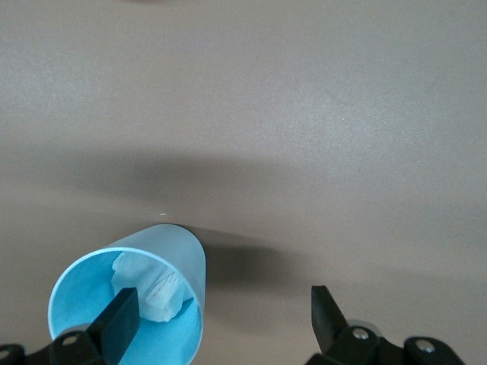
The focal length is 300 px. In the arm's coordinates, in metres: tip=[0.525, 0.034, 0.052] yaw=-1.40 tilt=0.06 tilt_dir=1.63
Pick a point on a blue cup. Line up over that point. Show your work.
Blue cup: pixel (81, 293)
Where the gripper would land: (234, 255)
Error right in the picture ≈ -0.088 m
Error up in the picture ≈ -0.006 m
Picture right, in the arm's axes = (cos(yaw), sin(yaw)) = (cos(-1.40), sin(-1.40)) = (0.170, -0.985)
Picture up, in the arm's axes = (-sin(yaw), cos(yaw)) = (0.985, 0.170)
Move = error right × picture right + error up × picture up = -0.088 × (0.170, -0.985) + (-0.006) × (0.985, 0.170) = (-0.021, 0.086) m
Target = tip + move = (0.525, 0.034) + (-0.021, 0.086) = (0.504, 0.120) m
Length of the move = √((-0.021)² + 0.086²) = 0.089 m
Lined up before the move (within 0.02 m)? 0.089 ≥ 0.02, so no
